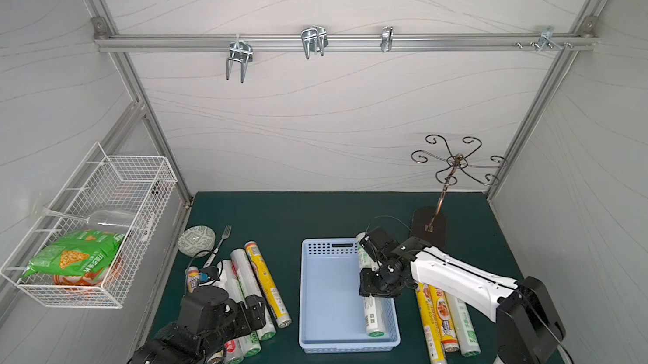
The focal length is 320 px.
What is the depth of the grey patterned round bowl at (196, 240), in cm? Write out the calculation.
Edges: (180, 234), (213, 247)
Real span ~ 11.0 cm
Span in pixels = sqrt((213 - 180)**2 + (247 - 234)**2) = 35 px
Distance from the camera = focal length * real span / span in pixels = 320 * 11.0 / 35 = 100.6 cm
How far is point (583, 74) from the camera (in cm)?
85.4
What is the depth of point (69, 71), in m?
0.71
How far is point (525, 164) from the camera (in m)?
1.08
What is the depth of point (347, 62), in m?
0.89
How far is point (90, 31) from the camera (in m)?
0.77
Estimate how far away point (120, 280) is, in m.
0.60
